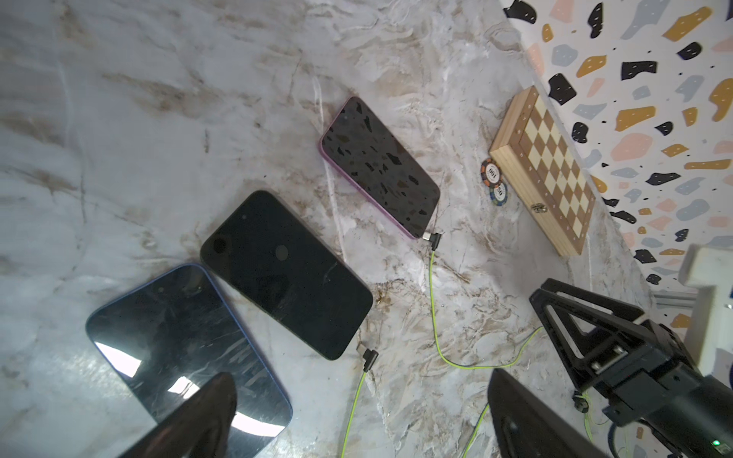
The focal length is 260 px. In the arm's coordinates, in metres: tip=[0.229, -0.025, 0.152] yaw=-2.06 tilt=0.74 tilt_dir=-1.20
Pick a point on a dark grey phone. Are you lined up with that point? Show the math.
Dark grey phone: pixel (169, 336)
Spot straight below the gripper: (278, 315)
Gap right in the image ~ -0.071 m
Gap up in the image ~ -0.004 m
Image right, in the arm's axes = (cos(yaw), sin(yaw)) = (cos(-2.06), sin(-2.06)) = (-0.470, -0.883)
Image up, in the arm's axes = (-sin(yaw), cos(yaw)) = (0.883, -0.470)
Move = gap right * image right + gap up * image up = -0.071 * (-0.470, -0.883) + (-0.004) * (0.883, -0.470) = (0.030, 0.065) m
Target = tip + move = (0.229, -0.025) + (0.030, 0.065) = (0.259, 0.040) m
Length of the move = sqrt(0.030**2 + 0.065**2) = 0.072 m
Lined up (within 0.02 m)? 0.072 >= 0.02, so no
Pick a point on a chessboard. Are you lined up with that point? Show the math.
Chessboard: pixel (530, 151)
Spot straight below the gripper: (278, 315)
Gap right in the image ~ 0.339 m
Gap up in the image ~ 0.184 m
Image right, in the arm's axes = (cos(yaw), sin(yaw)) = (cos(-2.06), sin(-2.06)) = (-0.470, -0.883)
Image up, in the arm's axes = (-sin(yaw), cos(yaw)) = (0.883, -0.470)
Move = gap right * image right + gap up * image up = 0.339 * (-0.470, -0.883) + 0.184 * (0.883, -0.470) = (0.003, -0.386) m
Target = tip + move = (0.229, -0.025) + (0.003, -0.386) = (0.232, -0.411) m
Length of the move = sqrt(0.003**2 + (-0.386)**2) = 0.386 m
Lined up (within 0.02 m)? 0.386 >= 0.02, so no
